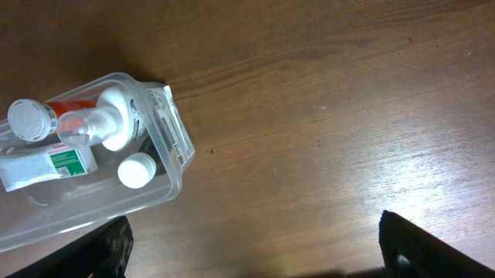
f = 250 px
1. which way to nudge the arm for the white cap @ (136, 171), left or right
Left, that's it.
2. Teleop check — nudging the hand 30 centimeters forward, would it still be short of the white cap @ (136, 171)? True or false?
false
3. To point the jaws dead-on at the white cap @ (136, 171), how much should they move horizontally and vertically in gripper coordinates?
Move 10.0 centimeters left and 5.2 centimeters down.
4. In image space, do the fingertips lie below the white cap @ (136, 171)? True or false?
True.
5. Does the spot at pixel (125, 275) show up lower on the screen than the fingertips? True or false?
True.
